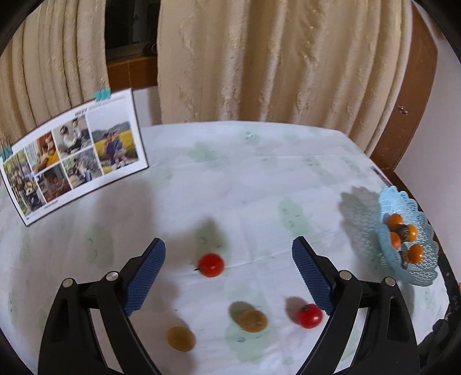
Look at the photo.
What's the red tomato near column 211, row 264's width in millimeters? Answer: 27
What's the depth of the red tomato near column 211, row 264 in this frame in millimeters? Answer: 167
